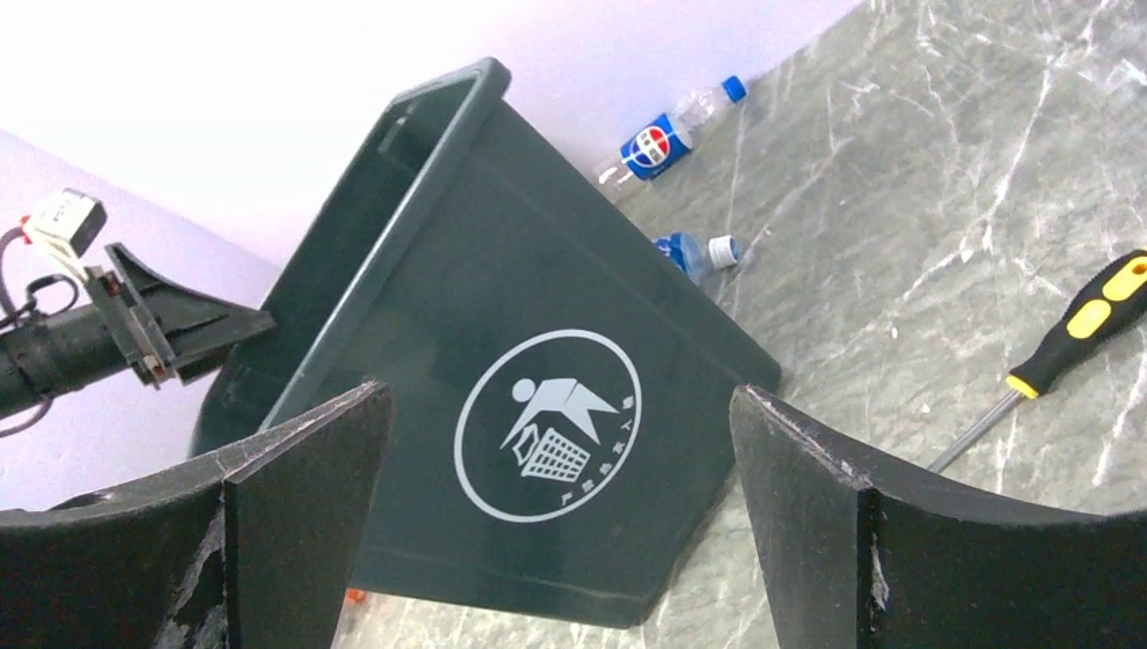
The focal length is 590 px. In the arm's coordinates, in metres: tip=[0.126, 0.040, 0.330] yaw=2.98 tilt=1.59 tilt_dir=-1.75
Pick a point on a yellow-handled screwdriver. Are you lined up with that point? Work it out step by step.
Yellow-handled screwdriver: at (1109, 304)
Where the gripper would land if it went straight down: (1004, 632)
Offset right in the picture ≈ 0.125 m
Offset up in the picture ≈ 0.141 m
Picture right, in the arm's axes = (cos(yaw), sin(yaw)) = (cos(2.98), sin(2.98)) = (-0.987, 0.161)
Picture up, in the arm's axes = (-sin(yaw), cos(yaw)) = (-0.161, -0.987)
Move = offset right × picture right + offset up × picture up = 0.125 × (-0.987, 0.161) + 0.141 × (-0.161, -0.987) = (-0.146, -0.119) m
New position = tip + move = (0.126, 0.040) + (-0.146, -0.119) = (-0.020, -0.079) m
Length of the move = √((-0.146)² + (-0.119)²) = 0.188 m
Lined up (within 0.02 m)? 0.188 ≥ 0.02, so no
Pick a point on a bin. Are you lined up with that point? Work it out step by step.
Bin: at (475, 290)
Where the gripper would land if it went straight down: (1004, 632)
Offset right in the picture ≈ -0.107 m
Offset up in the picture ≈ 0.135 m
Picture right, in the arm's axes = (cos(yaw), sin(yaw)) = (cos(2.98), sin(2.98)) = (-0.987, 0.161)
Picture up, in the arm's axes = (-sin(yaw), cos(yaw)) = (-0.161, -0.987)
Move = offset right × picture right + offset up × picture up = -0.107 × (-0.987, 0.161) + 0.135 × (-0.161, -0.987) = (0.084, -0.150) m
New position = tip + move = (0.126, 0.040) + (0.084, -0.150) = (0.210, -0.110) m
Length of the move = √(0.084² + (-0.150)²) = 0.172 m
Lined up (within 0.02 m)? 0.172 ≥ 0.02, so no
